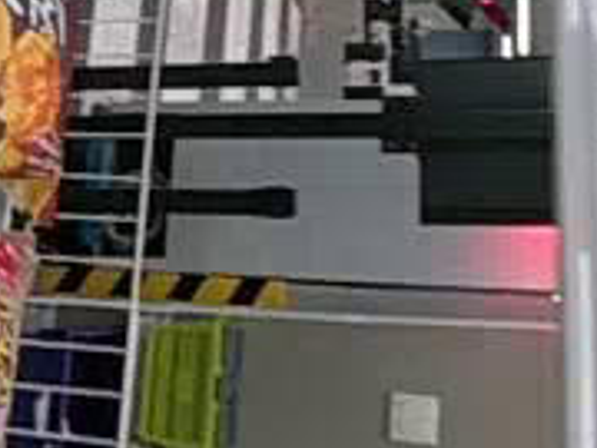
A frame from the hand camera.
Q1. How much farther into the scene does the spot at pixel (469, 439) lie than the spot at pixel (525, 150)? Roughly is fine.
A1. Around 2 feet, I think.

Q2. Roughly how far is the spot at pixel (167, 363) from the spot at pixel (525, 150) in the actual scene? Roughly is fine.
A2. 3 feet or so.

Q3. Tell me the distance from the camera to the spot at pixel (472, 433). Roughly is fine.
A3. Around 7 feet.

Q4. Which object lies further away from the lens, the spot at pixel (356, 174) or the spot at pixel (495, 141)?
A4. Looks like the spot at pixel (356, 174).

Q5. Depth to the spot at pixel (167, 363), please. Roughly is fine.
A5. About 6 feet.

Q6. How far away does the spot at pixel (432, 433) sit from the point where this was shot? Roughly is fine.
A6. Depth: 7 feet.

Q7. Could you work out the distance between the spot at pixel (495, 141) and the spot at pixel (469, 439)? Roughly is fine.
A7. I get 3 feet.

